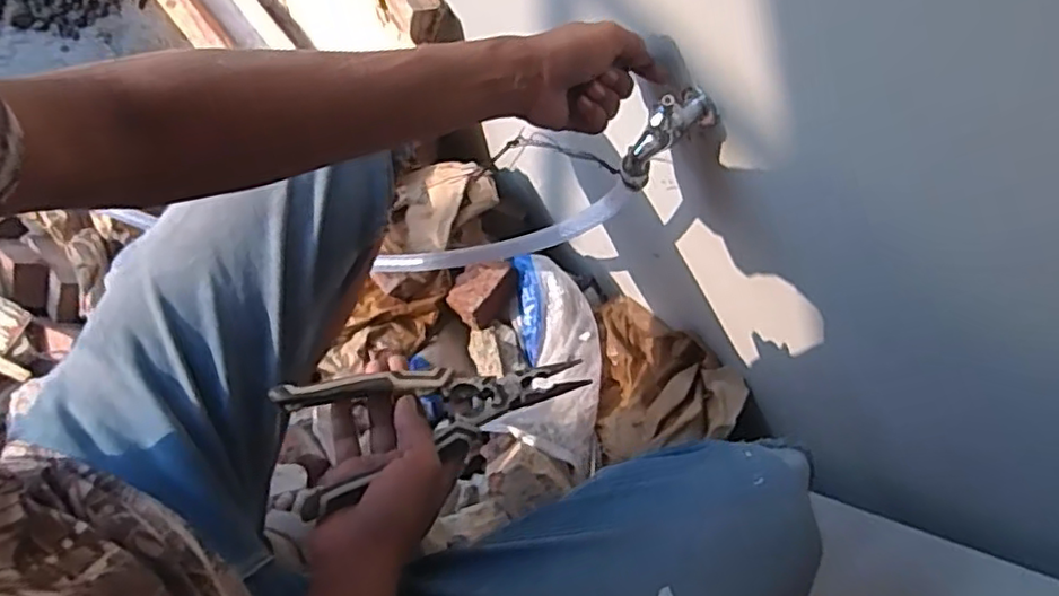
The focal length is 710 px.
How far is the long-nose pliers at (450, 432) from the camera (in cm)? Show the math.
Edges: (279, 406), (581, 360)
Actual size parallel to the image plane ≈ 21.1 cm
Apparent size = √((581 - 279)² + (406 - 360)²) = 305 px
Distance from the camera = focal length · actual size / apparent size = 710 · 21.1 / 305 = 49.1 cm
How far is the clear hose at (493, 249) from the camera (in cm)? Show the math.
Edges: (372, 272), (633, 189)
Actual size parallel to the image plane ≈ 27.4 cm
Apparent size = √((633 - 372)² + (272 - 189)²) = 274 px
Distance from the camera = focal length · actual size / apparent size = 710 · 27.4 / 274 = 71.0 cm
